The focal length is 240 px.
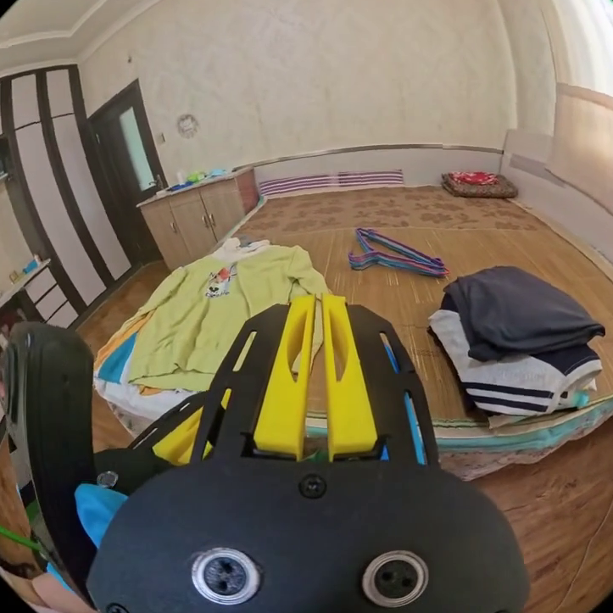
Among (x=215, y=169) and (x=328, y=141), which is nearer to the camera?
(x=328, y=141)

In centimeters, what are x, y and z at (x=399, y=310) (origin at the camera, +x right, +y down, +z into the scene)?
(27.4, 1.3, 66.6)

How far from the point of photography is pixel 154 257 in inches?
109.17

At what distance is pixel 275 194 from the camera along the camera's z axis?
2066mm

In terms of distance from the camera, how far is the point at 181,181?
2026 millimetres

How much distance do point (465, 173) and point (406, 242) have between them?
51.03 inches

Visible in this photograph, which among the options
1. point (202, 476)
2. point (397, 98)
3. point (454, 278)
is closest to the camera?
point (202, 476)

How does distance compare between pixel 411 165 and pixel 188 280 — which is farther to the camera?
pixel 411 165

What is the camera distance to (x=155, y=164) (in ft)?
6.728

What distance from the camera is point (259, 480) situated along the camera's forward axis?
0.046 metres

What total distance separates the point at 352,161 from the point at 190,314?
181.9 centimetres

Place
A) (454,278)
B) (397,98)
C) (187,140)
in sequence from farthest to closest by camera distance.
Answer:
(187,140) → (397,98) → (454,278)

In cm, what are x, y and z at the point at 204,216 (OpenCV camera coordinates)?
(-91.1, -79.4, 191.5)

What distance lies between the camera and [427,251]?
0.907 metres

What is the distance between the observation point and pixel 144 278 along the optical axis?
2.587 metres

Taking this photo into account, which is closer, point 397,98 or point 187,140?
point 397,98

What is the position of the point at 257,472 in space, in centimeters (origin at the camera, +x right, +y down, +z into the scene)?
(-1.2, 3.9, 4.8)

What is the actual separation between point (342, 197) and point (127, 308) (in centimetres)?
237.8

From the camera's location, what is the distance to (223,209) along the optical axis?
1.857 m

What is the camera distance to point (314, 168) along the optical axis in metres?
1.879

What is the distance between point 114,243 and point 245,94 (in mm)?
2397

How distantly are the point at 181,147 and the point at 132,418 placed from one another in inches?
97.04

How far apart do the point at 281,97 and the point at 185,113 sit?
99.0 centimetres
